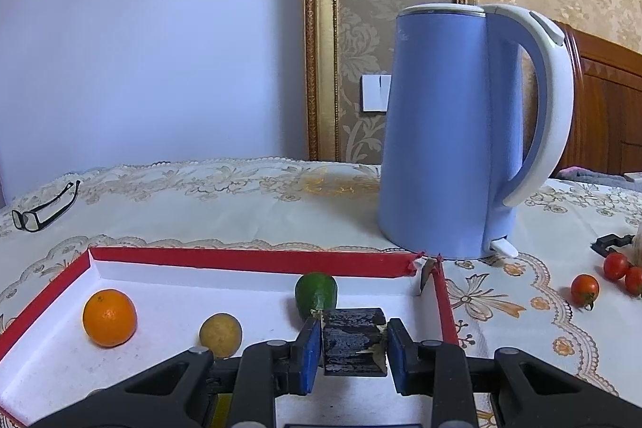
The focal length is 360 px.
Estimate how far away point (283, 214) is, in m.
0.417
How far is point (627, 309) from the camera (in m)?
0.243
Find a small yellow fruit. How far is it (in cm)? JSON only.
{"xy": [221, 331], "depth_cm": 20.9}
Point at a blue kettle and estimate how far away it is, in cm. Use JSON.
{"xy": [455, 174], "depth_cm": 29.4}
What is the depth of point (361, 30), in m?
0.725
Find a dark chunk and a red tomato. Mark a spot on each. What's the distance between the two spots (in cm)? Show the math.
Dark chunk: at (353, 333), depth ≈ 12.6 cm
Red tomato: at (584, 290), depth ≈ 25.0 cm
Gap in the image plane ≈ 19.5 cm
Depth gap = 25.0 - 12.6 = 12.4 cm
Straight-line distance = √(gap in the image plane² + depth gap²) = √(19.5² + 12.4²) = 23.1 cm
